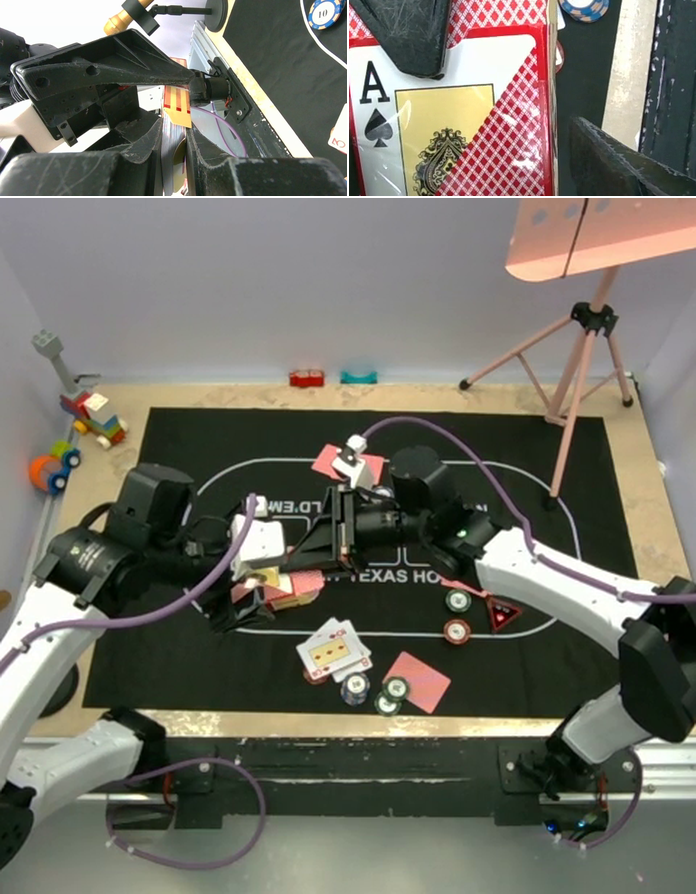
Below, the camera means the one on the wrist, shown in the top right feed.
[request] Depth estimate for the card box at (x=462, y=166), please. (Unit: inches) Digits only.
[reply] 4.8
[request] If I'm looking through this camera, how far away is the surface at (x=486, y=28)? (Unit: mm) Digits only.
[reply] 113
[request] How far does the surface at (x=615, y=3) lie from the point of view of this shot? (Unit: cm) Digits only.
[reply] 37.0
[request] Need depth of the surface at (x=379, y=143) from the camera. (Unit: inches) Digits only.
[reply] 4.7
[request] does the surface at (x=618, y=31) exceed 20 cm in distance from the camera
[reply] yes
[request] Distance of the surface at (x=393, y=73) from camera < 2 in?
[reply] no
